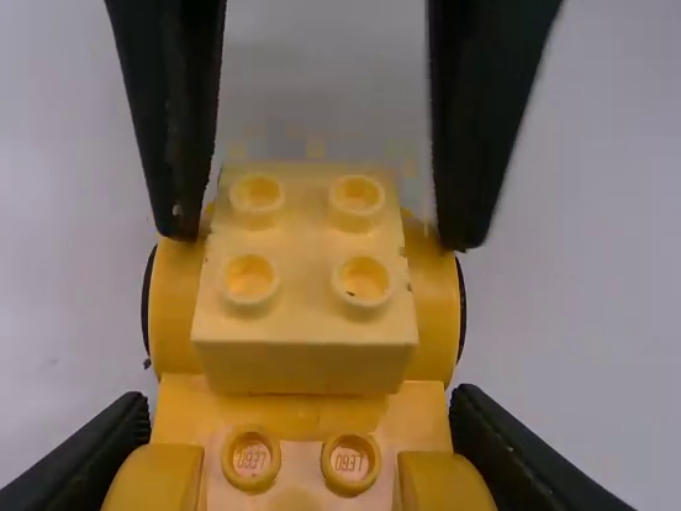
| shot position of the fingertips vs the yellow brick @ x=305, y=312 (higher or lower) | lower |
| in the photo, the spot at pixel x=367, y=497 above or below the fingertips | below |
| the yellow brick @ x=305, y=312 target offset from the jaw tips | right 0 cm, up 3 cm, back 1 cm |
